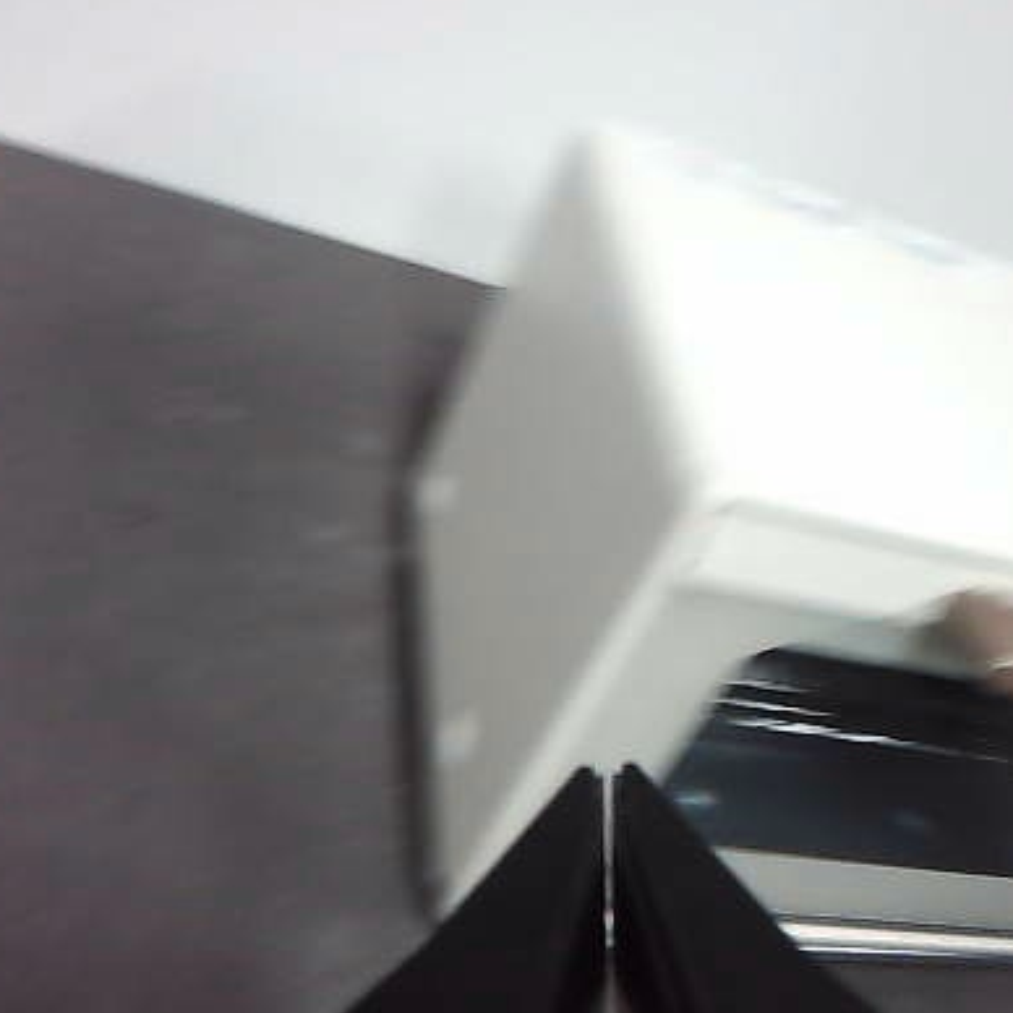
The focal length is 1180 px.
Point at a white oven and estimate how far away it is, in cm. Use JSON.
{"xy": [988, 596], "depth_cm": 30.4}
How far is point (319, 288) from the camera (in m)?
0.667
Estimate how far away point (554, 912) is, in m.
0.089
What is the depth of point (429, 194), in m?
0.708
